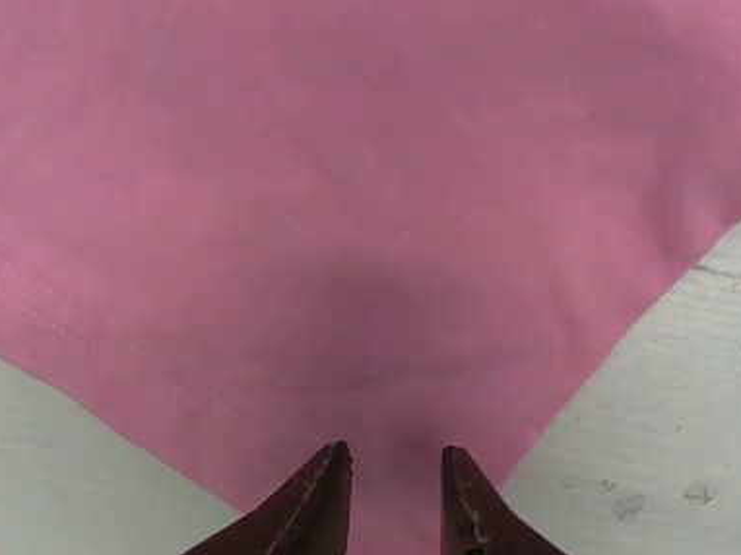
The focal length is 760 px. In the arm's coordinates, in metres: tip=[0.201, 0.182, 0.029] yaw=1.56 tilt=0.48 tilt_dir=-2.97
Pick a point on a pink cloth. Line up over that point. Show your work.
Pink cloth: at (280, 177)
Where the gripper would land: (403, 428)
Gap right in the picture ≈ -0.024 m
Gap up in the picture ≈ 0.053 m
Picture right, in the arm's axes = (cos(yaw), sin(yaw)) = (cos(1.56), sin(1.56)) = (0.011, 1.000)
Picture up, in the arm's axes = (-sin(yaw), cos(yaw)) = (-1.000, 0.011)
Move = gap right × picture right + gap up × picture up = -0.024 × (0.011, 1.000) + 0.053 × (-1.000, 0.011) = (-0.053, -0.023) m
New position = tip + move = (0.201, 0.182) + (-0.053, -0.023) = (0.148, 0.159) m
Distance to move = √((-0.053)² + (-0.023)²) = 0.058 m
Already lined up (within 0.02 m)? 0.058 ≥ 0.02, so no
